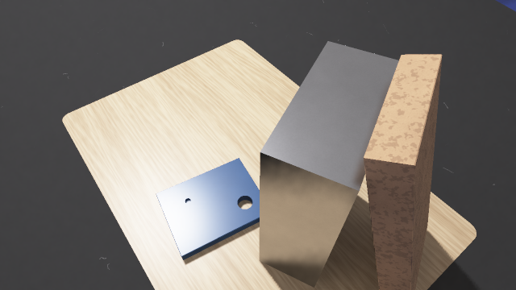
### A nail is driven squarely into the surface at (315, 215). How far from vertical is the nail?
90 degrees

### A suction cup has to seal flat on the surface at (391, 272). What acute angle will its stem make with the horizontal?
0 degrees

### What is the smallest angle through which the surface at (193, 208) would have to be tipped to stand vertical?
89 degrees

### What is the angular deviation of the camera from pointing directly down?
38 degrees

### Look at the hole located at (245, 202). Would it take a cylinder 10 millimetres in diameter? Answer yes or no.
yes

